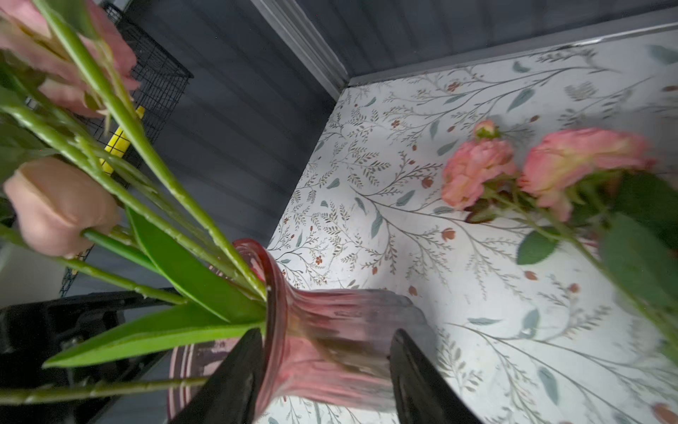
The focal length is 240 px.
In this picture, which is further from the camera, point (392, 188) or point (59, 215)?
point (392, 188)

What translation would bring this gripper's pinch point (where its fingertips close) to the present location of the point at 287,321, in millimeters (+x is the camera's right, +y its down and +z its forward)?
(-18, 3, 24)

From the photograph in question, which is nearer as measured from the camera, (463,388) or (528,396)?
(528,396)

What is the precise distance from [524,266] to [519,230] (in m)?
0.033

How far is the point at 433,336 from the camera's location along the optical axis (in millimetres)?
249

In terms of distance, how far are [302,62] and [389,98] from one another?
234 mm

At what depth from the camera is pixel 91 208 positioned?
0.109 metres

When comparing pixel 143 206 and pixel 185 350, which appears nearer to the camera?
pixel 143 206

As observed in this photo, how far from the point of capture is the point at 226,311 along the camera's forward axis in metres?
0.127

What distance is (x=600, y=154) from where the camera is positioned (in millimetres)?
171

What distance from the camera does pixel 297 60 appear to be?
53.0 cm

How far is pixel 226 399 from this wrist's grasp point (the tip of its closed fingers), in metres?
0.042

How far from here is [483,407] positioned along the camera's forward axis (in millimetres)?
204

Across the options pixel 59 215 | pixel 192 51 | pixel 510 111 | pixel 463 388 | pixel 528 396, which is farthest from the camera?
pixel 192 51

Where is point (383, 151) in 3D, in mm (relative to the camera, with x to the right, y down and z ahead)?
(95, -86, 393)

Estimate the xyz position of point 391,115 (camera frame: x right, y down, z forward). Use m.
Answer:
(0.113, -0.149, 0.413)

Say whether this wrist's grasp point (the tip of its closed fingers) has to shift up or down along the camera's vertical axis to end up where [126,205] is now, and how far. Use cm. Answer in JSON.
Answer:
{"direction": "up", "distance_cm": 5.1}

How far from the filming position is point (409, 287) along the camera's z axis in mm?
283

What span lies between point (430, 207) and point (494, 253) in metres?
0.086

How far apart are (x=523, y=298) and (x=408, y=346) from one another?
0.199m

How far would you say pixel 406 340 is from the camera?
8.8cm

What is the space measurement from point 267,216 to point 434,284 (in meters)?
0.400

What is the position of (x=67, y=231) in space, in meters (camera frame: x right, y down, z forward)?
(-0.113, 0.010, 0.103)

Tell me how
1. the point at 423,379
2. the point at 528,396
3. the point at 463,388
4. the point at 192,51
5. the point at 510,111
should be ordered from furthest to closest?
the point at 192,51 > the point at 510,111 > the point at 463,388 > the point at 528,396 > the point at 423,379

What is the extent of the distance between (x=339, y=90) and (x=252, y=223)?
0.367 meters

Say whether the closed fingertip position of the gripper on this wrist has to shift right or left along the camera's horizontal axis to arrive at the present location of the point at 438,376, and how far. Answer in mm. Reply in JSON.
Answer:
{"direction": "right", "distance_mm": 34}

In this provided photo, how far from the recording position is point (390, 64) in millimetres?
487
